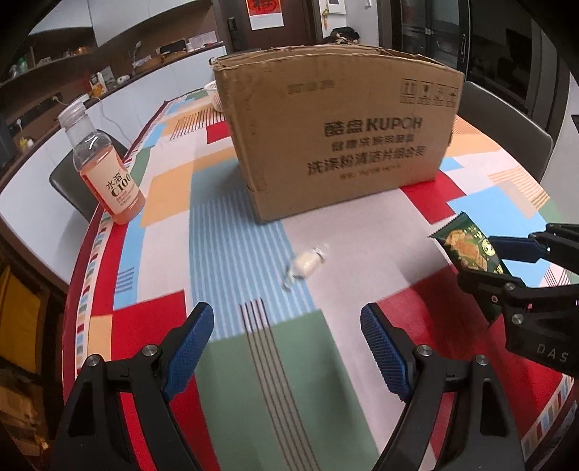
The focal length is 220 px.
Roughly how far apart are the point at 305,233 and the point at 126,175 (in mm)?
264

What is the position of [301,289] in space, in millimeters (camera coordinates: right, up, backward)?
(12, -35, -180)

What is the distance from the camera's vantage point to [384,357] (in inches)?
3.23

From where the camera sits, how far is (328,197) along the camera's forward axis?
0.714 feet

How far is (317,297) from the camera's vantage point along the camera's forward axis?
174mm

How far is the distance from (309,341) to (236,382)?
0.06 meters

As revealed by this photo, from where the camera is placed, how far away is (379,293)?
16.8cm

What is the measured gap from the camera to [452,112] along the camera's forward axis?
153 mm

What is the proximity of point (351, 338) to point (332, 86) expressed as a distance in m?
0.18

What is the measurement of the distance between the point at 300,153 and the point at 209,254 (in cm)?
13.0

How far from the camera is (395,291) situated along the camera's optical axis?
0.17 m

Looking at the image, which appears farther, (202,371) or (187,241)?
(187,241)

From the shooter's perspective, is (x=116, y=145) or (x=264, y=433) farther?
(x=116, y=145)

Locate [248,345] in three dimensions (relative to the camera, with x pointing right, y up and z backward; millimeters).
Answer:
(-29, -76, -157)

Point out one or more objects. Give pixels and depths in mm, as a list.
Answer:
- small white wrapped candy (306, 263): 184 mm
- orange drink bottle (105, 174): 209 mm

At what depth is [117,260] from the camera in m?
0.23

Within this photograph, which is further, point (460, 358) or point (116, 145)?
point (116, 145)

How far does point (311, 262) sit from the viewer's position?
0.18 meters
